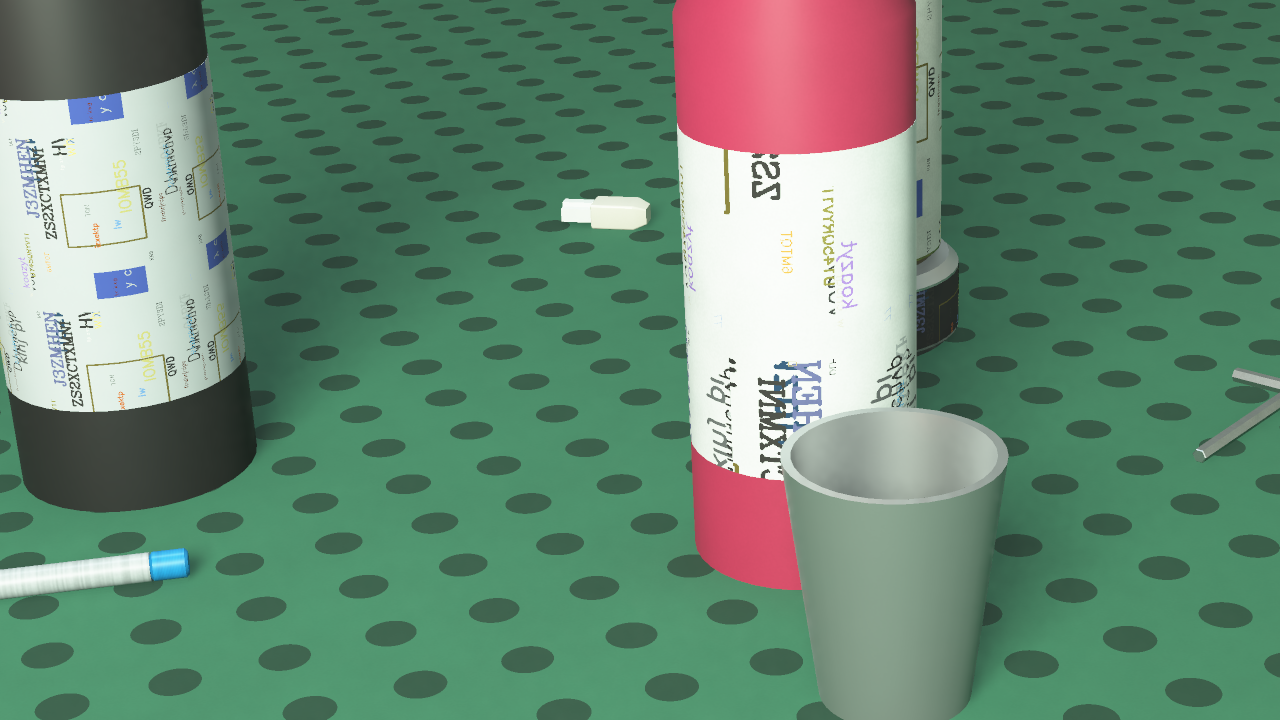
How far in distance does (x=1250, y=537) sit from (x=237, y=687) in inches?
13.34

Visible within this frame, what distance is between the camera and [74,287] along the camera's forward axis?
79.2 centimetres

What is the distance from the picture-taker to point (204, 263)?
0.81 meters

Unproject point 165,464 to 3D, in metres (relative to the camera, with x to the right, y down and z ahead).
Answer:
(-0.172, 0.038, 0.823)

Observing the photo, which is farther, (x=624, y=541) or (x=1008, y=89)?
(x=1008, y=89)

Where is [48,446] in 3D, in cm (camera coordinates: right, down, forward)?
(-21.4, 3.1, 82.3)

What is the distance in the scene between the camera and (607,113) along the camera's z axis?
1260mm

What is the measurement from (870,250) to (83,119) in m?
0.27

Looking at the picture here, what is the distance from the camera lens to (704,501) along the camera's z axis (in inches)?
29.86

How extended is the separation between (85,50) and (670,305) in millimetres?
312

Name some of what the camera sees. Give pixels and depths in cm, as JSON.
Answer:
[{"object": "plug", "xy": [608, 212], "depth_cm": 107.8}]

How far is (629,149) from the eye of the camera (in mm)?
1197

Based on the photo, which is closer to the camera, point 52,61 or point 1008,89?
point 52,61

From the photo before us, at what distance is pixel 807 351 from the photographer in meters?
0.71

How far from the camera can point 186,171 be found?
2.614 ft

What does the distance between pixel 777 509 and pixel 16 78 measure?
293 mm

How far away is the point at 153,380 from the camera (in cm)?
81.0

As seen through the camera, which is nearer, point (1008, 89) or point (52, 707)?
point (52, 707)
